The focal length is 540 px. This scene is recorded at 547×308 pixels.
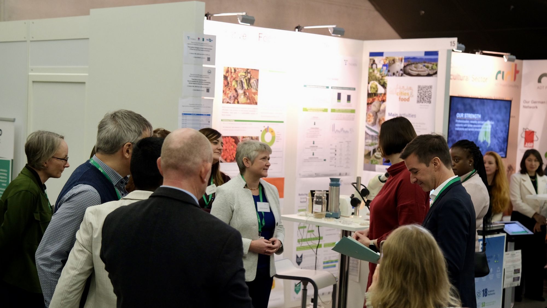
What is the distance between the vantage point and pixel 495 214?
17.6ft

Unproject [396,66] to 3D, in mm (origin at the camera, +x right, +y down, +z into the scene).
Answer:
(1345, -950, 5848)

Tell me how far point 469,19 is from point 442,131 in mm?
2747

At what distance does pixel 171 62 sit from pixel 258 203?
107 cm

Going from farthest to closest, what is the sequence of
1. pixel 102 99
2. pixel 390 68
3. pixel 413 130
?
1. pixel 390 68
2. pixel 102 99
3. pixel 413 130

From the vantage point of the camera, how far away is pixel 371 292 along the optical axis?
170 centimetres

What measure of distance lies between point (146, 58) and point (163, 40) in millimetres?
198

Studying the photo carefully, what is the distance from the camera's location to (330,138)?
234 inches

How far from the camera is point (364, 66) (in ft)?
20.0

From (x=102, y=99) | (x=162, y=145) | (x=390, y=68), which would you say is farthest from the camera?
(x=390, y=68)

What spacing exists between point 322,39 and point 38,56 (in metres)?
2.83

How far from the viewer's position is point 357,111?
616 centimetres

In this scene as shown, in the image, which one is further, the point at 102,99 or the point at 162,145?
the point at 102,99

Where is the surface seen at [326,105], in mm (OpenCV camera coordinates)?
(575, -529, 5863)

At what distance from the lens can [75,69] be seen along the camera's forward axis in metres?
4.10

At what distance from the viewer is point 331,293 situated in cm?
610

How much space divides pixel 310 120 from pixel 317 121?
10 cm

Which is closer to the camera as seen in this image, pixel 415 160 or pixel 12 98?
pixel 415 160

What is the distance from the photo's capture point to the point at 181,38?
3.42 m

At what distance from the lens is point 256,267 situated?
3262 mm

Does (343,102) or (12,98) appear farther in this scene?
(343,102)

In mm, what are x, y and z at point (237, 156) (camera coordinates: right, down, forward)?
(-236, 14, 3549)

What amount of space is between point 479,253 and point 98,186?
2.53 metres
